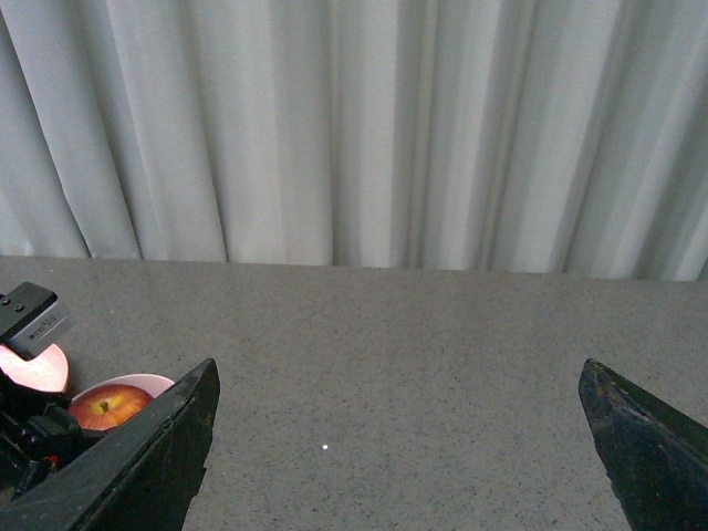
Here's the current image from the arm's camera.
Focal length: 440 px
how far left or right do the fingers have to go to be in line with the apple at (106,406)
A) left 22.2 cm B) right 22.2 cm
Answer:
A) left 22.2 cm
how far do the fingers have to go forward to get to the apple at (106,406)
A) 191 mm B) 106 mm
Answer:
A) 191 mm
